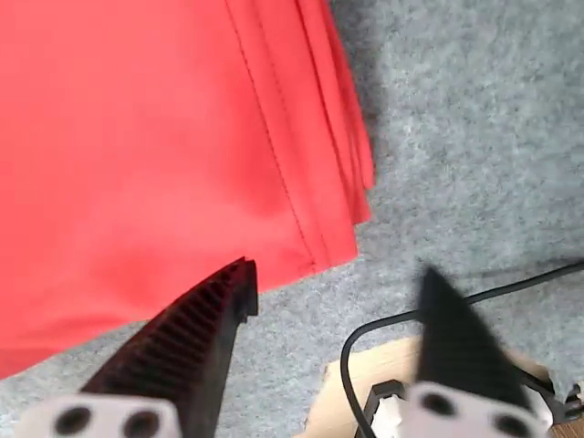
What's the depth to point [505, 254]?

~18.9 cm

Estimate the distance from the camera to point [384, 182].

~16.6 cm

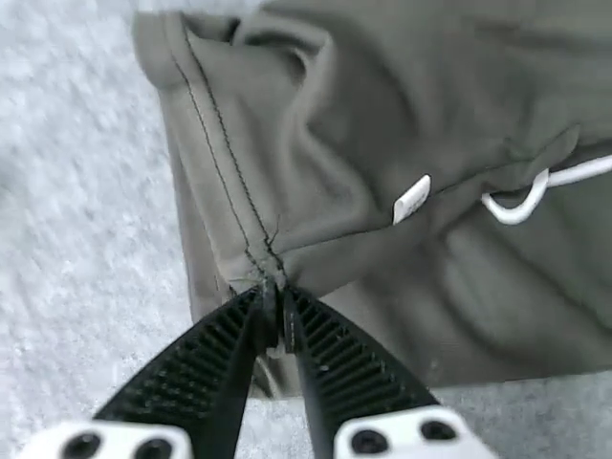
What's the depth to point [313, 168]?

~16.0 cm

Estimate the distance from the camera to point [457, 406].

~19.6 cm

